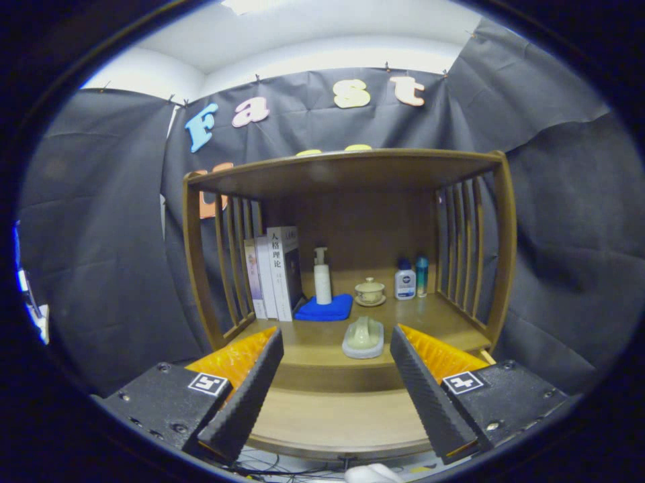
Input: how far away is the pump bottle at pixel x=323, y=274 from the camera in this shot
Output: Roughly 60.8 centimeters from the viewpoint.
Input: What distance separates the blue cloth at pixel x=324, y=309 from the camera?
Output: Roughly 53.8 centimeters from the viewpoint.
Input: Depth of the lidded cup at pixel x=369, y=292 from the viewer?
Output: It's roughly 56.1 centimeters from the lens.
